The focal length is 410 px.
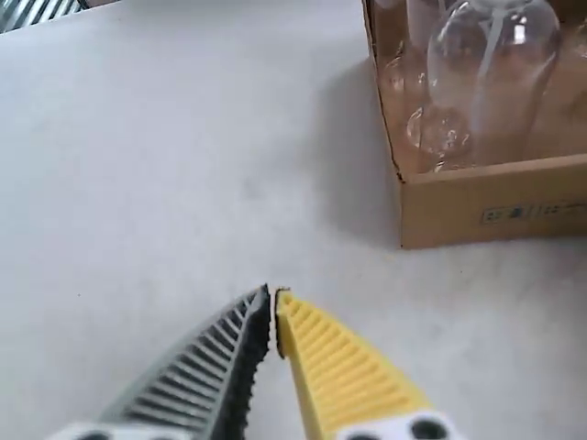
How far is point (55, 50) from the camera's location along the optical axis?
40.2cm

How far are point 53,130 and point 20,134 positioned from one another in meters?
0.03

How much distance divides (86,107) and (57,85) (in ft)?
0.19

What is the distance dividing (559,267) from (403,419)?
0.14m

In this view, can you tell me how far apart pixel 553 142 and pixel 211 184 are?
0.638 feet

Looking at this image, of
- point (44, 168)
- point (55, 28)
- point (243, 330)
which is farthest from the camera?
point (55, 28)

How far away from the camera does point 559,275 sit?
18.2cm

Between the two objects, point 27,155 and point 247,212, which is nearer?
point 247,212

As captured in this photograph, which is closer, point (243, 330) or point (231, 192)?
point (243, 330)

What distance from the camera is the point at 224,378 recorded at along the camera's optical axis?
93mm

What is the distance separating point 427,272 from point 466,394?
0.180ft

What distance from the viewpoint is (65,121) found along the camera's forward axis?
0.34 meters

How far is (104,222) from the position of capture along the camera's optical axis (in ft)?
0.87

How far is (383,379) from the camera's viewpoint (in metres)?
0.09

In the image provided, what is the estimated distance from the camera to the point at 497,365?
16.9 cm

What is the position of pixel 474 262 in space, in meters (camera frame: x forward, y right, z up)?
(0.194, 0.084, -0.020)

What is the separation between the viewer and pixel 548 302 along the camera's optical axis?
177 mm

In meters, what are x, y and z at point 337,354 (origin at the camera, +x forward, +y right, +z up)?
(0.102, 0.010, -0.033)

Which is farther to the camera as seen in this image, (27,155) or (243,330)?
(27,155)

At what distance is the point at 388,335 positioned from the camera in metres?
0.18

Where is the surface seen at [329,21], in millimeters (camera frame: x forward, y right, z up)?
(329, 27, 157)

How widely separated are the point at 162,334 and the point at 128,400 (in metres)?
0.13

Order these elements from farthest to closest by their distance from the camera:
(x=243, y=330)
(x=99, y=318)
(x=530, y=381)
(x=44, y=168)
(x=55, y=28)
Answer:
(x=55, y=28) > (x=44, y=168) > (x=99, y=318) > (x=530, y=381) > (x=243, y=330)
